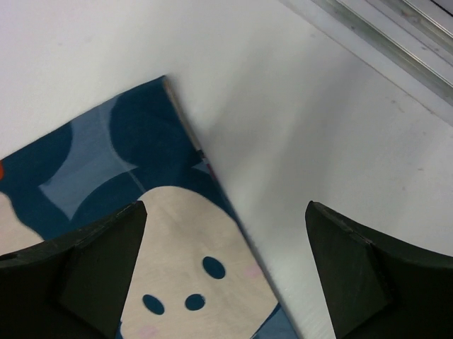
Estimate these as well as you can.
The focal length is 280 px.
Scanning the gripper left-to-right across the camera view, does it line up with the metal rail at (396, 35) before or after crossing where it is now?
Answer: after
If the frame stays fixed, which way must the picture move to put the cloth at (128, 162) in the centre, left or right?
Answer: right
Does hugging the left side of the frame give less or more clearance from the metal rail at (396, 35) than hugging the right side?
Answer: more
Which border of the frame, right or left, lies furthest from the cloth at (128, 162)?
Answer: right
